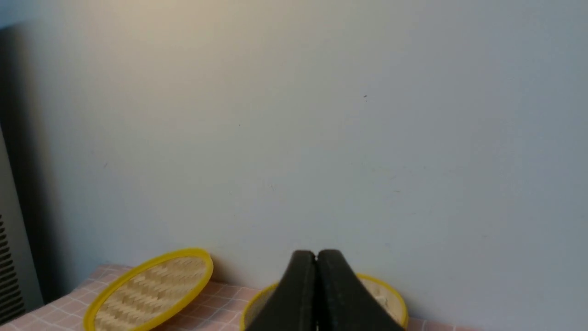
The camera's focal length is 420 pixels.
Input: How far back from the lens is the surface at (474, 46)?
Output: Roughly 21.7 inches.
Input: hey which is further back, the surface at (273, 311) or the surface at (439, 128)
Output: The surface at (439, 128) is farther.
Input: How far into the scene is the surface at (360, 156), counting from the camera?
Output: Its depth is about 26.3 inches.
